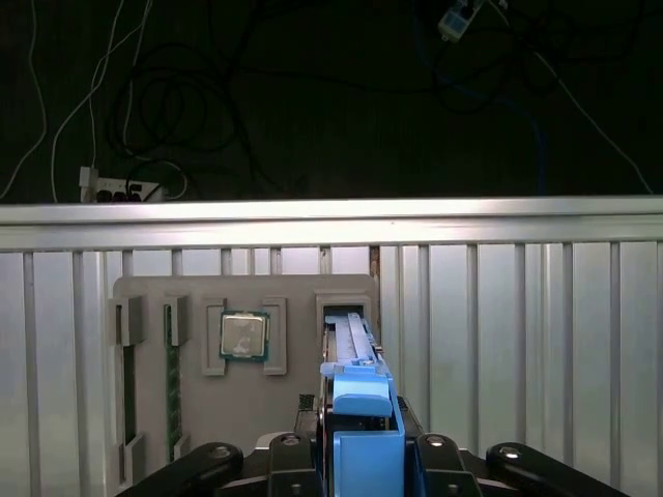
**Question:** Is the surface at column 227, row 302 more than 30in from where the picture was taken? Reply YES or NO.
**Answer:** NO

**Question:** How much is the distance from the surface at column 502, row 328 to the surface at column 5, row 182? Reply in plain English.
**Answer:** The actual distance between the surface at column 502, row 328 and the surface at column 5, row 182 is close to 54.0in.

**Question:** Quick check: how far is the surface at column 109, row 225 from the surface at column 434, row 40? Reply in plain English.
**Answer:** The direct distance between the surface at column 109, row 225 and the surface at column 434, row 40 works out to 44.6in.

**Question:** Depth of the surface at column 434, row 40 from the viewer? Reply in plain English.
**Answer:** From the lens, the surface at column 434, row 40 is about 46.1in away.

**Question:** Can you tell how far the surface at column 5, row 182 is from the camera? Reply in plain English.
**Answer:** Relative to the camera, the surface at column 5, row 182 sits at a depth of 45.4in.

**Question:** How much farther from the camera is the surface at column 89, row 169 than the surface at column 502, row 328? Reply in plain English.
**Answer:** The range offset of the surface at column 89, row 169 beyond the surface at column 502, row 328 is 30.2in.

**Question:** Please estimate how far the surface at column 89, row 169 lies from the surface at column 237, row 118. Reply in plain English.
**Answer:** From the surface at column 89, row 169 to the surface at column 237, row 118 it is 16.7in.

